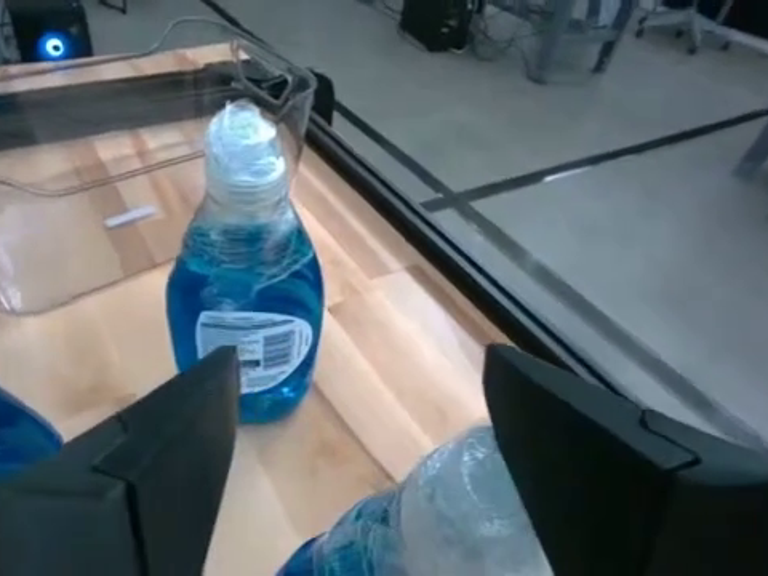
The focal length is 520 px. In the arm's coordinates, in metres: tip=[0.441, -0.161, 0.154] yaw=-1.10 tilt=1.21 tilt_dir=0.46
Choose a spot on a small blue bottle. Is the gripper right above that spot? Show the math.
Small blue bottle: at (244, 301)
Where the gripper would land: below the picture
Error right in the picture ≈ -0.041 m
Error up in the picture ≈ 0.089 m
Picture right, in the arm's axes = (cos(yaw), sin(yaw)) = (cos(-1.10), sin(-1.10)) = (0.454, -0.891)
Picture up, in the arm's axes = (-sin(yaw), cos(yaw)) = (0.891, 0.454)
Move = error right · picture right + error up · picture up = -0.041 · (0.454, -0.891) + 0.089 · (0.891, 0.454) = (0.061, 0.077) m
Goal = tip + move = (0.441, -0.161) + (0.061, 0.077) = (0.502, -0.084) m
Distance to move = √(0.061² + 0.077²) = 0.098 m
Lined up (within 0.02 m)? 0.098 ≥ 0.02, so no
